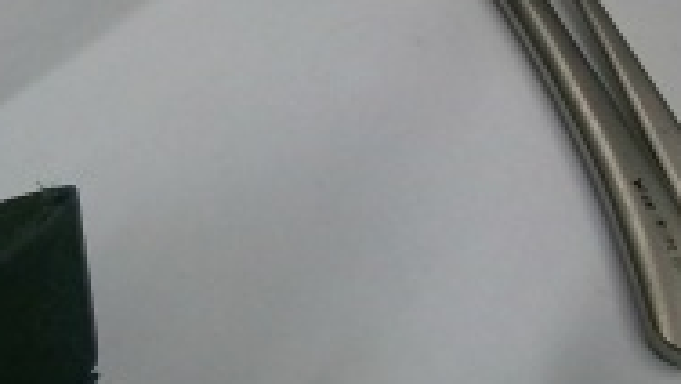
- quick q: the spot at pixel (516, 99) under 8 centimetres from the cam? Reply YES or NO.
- NO
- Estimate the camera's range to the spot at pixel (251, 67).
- approx. 18.5 centimetres
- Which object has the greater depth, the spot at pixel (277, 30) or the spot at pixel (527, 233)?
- the spot at pixel (277, 30)
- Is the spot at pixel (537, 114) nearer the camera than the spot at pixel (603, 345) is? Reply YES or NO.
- NO
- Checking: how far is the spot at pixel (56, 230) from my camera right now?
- approx. 8.0 centimetres
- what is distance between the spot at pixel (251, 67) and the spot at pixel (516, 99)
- approx. 6.3 centimetres
